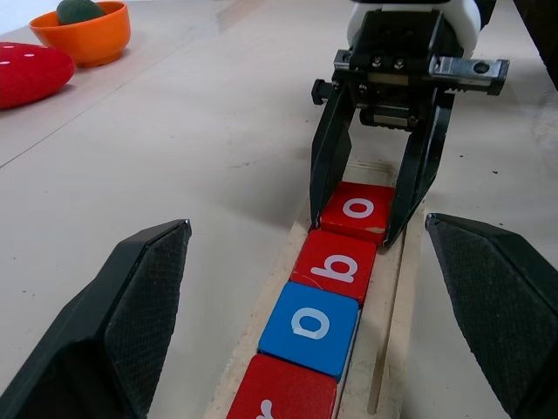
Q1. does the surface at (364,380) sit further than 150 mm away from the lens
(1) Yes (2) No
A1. (2) No

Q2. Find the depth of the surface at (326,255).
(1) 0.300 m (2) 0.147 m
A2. (2) 0.147 m

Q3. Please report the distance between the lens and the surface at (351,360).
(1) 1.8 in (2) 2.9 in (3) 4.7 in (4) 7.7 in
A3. (3) 4.7 in

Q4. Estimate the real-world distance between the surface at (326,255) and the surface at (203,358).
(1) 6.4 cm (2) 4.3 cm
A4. (1) 6.4 cm

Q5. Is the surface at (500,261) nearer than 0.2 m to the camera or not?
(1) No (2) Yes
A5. (2) Yes

